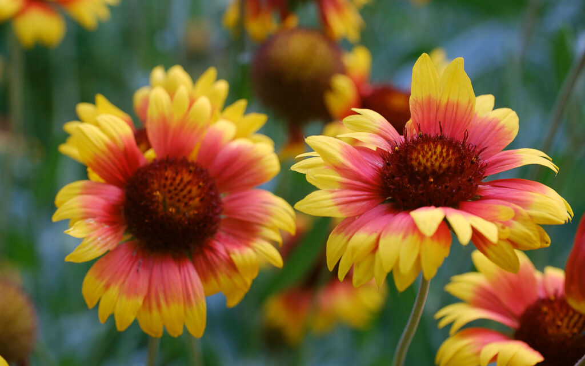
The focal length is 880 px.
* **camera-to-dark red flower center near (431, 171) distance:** 231 millimeters
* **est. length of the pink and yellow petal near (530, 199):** 23 millimeters
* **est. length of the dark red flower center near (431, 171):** 28 millimeters
